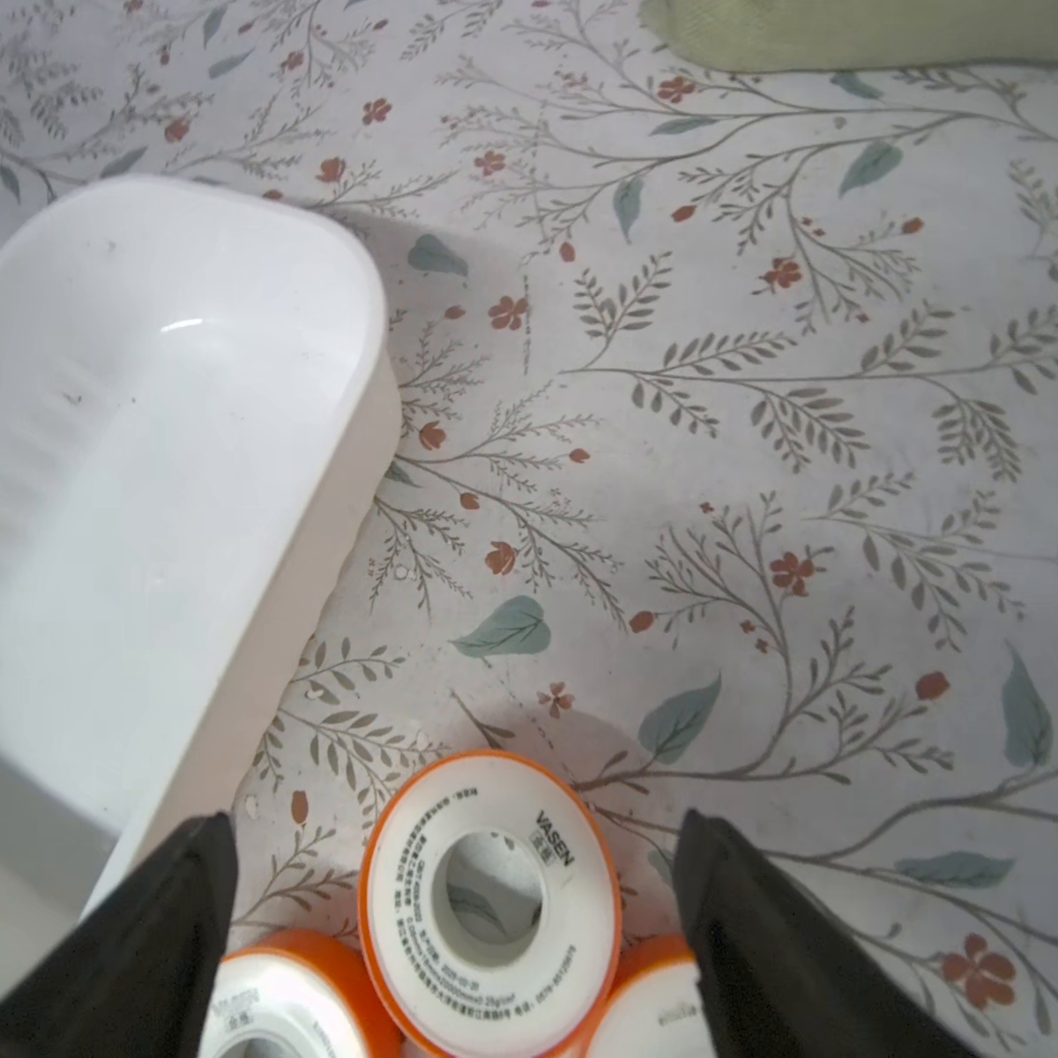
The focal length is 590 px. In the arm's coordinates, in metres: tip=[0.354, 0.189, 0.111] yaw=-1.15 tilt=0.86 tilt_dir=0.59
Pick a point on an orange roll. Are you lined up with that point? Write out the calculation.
Orange roll: at (488, 902)
Spot straight below the gripper: (510, 818)
Error right in the picture ~ -0.010 m
Error up in the picture ~ -0.024 m
Picture right, in the arm's axes = (cos(yaw), sin(yaw)) = (cos(-1.15), sin(-1.15)) = (0.408, -0.913)
Picture up, in the arm's axes = (-sin(yaw), cos(yaw)) = (0.913, 0.408)
Move = error right * picture right + error up * picture up = -0.010 * (0.408, -0.913) + (-0.024) * (0.913, 0.408) = (-0.026, -0.001) m
Goal = tip + move = (0.354, 0.189) + (-0.026, -0.001) = (0.328, 0.188) m
Distance to move = sqrt((-0.026)**2 + (-0.001)**2) = 0.026 m
Lined up (within 0.02 m)? 0.026 >= 0.02, so no
